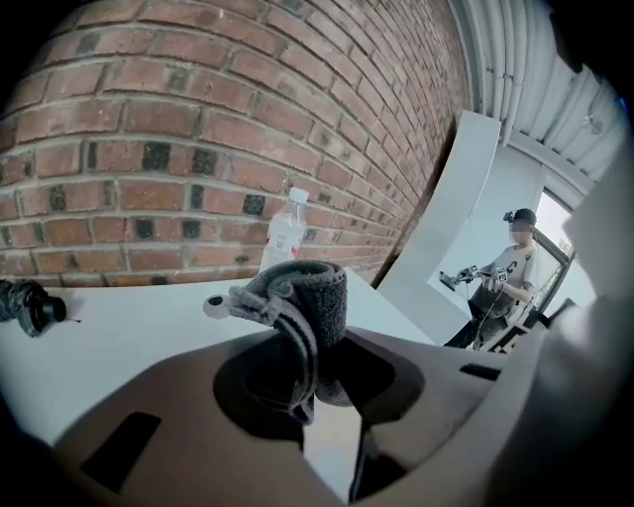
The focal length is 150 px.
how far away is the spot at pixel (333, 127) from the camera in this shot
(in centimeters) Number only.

27

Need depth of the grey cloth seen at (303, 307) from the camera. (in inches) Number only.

3

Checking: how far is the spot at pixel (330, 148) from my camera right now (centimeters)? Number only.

30

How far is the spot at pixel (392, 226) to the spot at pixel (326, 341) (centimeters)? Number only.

83

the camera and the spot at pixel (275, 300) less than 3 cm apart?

Nope

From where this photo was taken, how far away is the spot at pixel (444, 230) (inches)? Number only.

28

